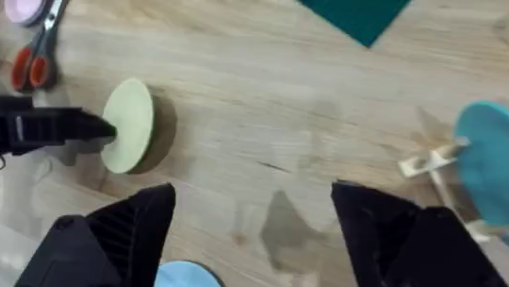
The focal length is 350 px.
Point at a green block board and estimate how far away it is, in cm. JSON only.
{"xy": [361, 17], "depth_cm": 35.8}
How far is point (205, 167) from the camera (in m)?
0.394
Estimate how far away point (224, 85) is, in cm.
40.1
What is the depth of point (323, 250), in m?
0.337
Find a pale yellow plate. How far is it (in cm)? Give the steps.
Position in the image: (128, 114)
Edges: (125, 171), (130, 79)
Apparent size = √((130 - 125)² + (171 - 79)²) = 92 px
Physical size ≈ 11.3 cm
Depth = focal length × physical size / apparent size = 350 × 11.3 / 92 = 43.0 cm
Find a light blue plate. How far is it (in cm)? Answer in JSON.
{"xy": [503, 160], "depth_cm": 23.2}
